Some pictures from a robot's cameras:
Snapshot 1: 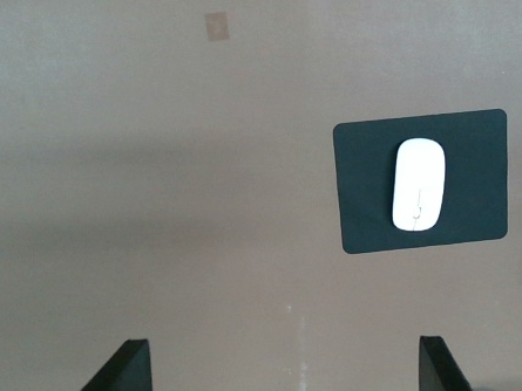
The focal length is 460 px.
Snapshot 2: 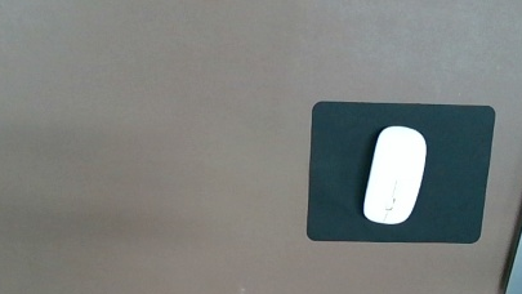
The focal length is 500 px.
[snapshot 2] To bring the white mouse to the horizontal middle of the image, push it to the left.
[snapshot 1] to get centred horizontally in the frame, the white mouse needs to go left.
